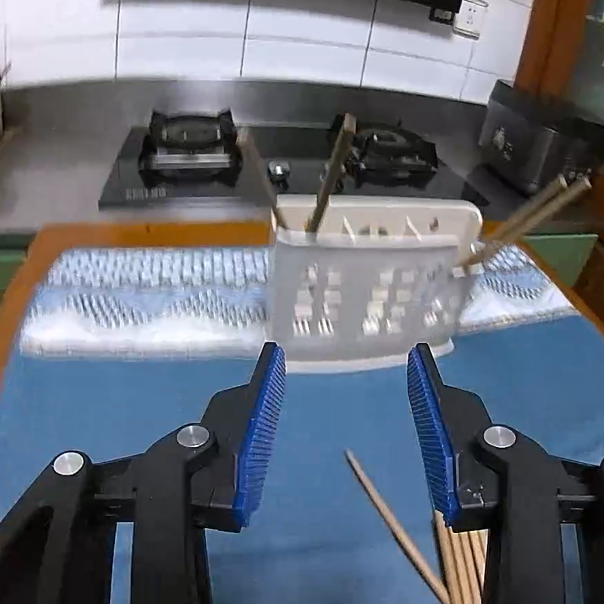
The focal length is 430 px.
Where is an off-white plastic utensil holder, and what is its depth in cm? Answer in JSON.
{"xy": [378, 283], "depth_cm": 34.2}
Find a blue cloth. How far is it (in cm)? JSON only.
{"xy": [321, 603], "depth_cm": 20.9}
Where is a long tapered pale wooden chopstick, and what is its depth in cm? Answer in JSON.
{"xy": [405, 541], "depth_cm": 24.8}
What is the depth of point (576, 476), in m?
0.064
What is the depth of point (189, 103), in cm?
97.9
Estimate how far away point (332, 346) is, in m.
0.374
